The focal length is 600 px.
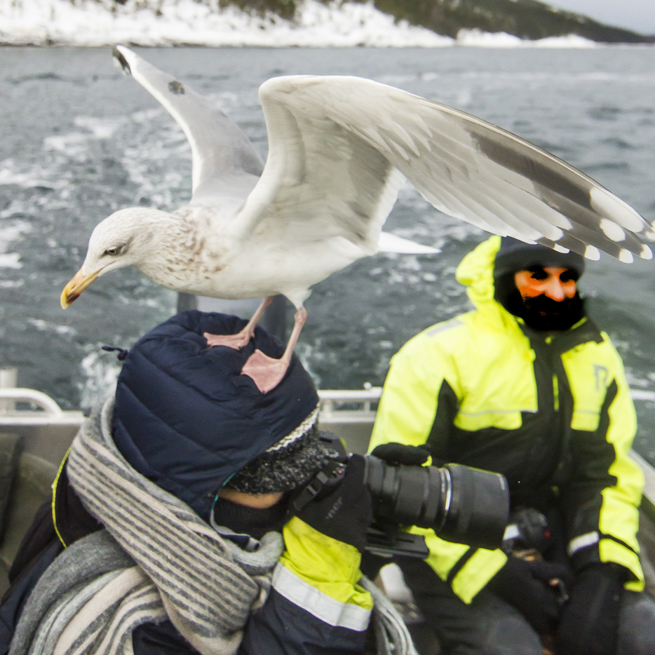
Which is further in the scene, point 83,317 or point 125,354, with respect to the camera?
point 83,317

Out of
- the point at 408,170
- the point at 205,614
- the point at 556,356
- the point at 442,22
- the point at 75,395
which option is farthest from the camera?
the point at 442,22

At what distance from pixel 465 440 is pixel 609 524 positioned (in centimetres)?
37

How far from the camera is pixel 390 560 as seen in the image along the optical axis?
110 cm

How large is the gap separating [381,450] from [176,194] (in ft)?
17.5

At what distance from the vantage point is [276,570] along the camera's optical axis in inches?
33.4

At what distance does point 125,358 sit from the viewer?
2.74 ft

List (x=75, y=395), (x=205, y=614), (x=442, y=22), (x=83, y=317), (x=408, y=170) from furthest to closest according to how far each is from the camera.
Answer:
(x=442, y=22) > (x=83, y=317) > (x=75, y=395) > (x=408, y=170) > (x=205, y=614)

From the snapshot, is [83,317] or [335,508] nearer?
[335,508]

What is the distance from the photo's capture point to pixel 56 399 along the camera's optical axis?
3592 millimetres

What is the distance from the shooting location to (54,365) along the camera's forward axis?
398cm

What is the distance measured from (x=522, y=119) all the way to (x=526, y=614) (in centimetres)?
1129

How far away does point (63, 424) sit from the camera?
5.59 feet

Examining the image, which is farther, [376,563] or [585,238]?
[376,563]

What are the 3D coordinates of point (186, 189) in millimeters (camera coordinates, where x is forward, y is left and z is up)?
(5953, 1410, 1375)

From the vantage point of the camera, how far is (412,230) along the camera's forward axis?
19.5 ft

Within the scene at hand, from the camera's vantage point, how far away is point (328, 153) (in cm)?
111

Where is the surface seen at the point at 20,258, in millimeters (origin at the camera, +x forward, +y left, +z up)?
(5220, 2684, 605)

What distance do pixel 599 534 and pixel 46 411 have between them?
153cm

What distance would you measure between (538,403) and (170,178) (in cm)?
580

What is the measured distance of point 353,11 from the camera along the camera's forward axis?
62.2 feet

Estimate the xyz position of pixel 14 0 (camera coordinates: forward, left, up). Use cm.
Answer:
(2533, 1342, 1401)

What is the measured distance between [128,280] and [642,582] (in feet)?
14.1
